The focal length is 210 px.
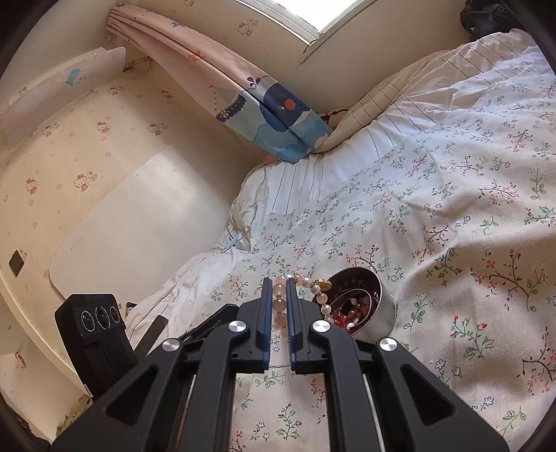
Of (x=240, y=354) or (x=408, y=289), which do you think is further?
(x=408, y=289)

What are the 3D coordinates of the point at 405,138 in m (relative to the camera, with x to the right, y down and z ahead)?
(0.304, -0.227, 0.412)

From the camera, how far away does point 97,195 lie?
0.702 meters

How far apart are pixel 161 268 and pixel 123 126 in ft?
2.772

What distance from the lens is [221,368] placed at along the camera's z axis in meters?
0.057

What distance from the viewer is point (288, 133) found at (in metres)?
0.917

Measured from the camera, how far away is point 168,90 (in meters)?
1.104

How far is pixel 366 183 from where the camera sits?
462 mm

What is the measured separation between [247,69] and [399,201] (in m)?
0.971

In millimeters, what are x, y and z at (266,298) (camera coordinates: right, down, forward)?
(-6, 32, 102)

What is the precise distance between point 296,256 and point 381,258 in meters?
0.255

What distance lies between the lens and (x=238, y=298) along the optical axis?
51.1 centimetres

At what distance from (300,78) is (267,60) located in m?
0.217

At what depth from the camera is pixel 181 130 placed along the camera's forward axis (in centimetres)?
108.2

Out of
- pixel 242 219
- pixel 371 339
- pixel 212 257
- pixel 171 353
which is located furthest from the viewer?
pixel 242 219

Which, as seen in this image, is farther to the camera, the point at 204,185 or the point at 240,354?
the point at 204,185

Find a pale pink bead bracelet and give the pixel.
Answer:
[280, 303]

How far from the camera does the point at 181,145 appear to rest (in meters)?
1.052
